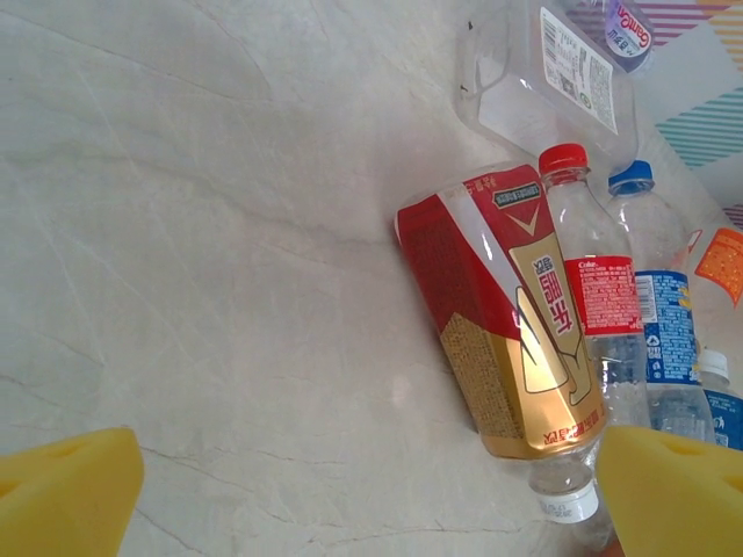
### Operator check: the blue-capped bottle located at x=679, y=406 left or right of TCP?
right

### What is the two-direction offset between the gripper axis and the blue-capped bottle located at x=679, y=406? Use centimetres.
right by 20.1 cm and down by 12.7 cm

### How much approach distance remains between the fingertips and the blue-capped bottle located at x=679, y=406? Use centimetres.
15.5 cm

